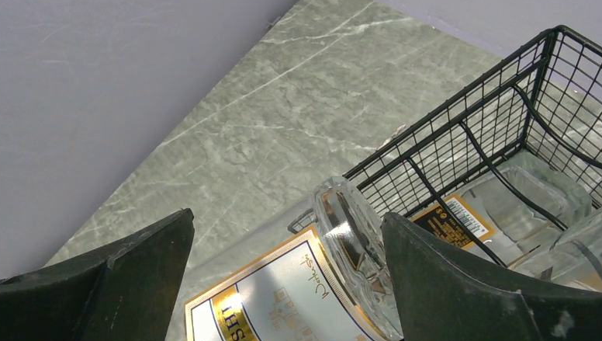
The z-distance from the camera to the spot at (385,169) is 0.226 m.
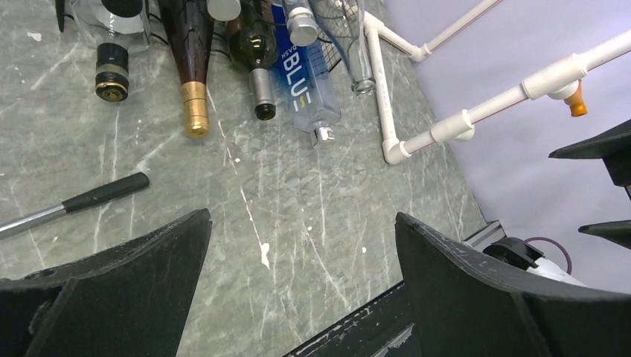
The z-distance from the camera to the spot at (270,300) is 0.400 m.
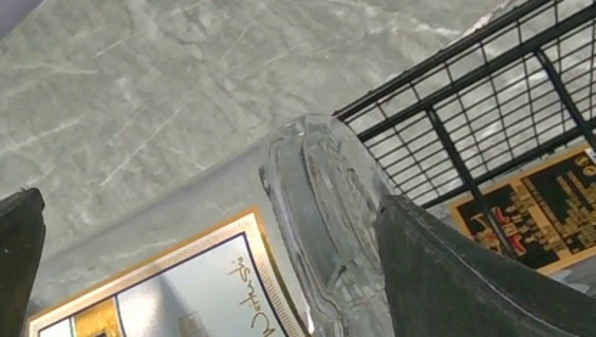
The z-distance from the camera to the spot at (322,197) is 0.154 m.
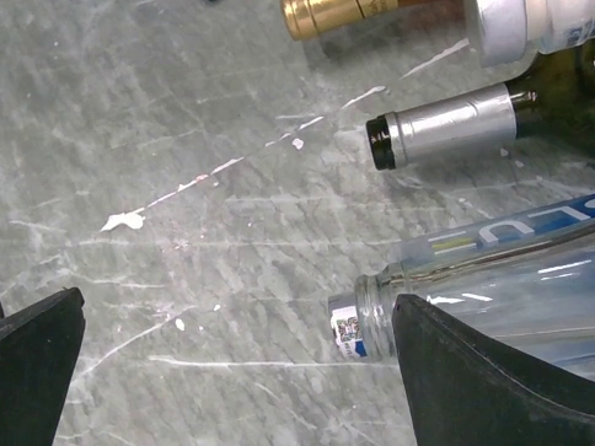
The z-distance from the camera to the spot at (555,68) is 0.257 m.
